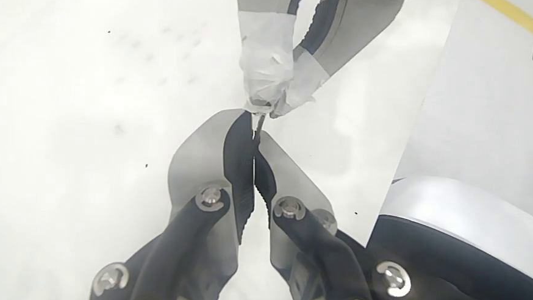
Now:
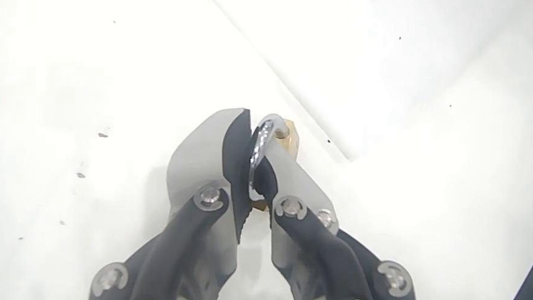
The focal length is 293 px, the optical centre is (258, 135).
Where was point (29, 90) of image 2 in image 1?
out of view
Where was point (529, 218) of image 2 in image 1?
hidden
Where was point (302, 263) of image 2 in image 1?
on the gripper
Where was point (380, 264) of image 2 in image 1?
on the gripper
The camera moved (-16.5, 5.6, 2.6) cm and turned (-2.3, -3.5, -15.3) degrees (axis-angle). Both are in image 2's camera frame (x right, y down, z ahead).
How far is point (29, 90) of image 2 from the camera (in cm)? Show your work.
In image 1: out of view, so can't triangulate
Depth by eye ≈ 15.7 cm
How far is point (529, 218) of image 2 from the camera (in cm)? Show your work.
In image 1: hidden, so can't triangulate
Depth by eye ≈ 19.8 cm
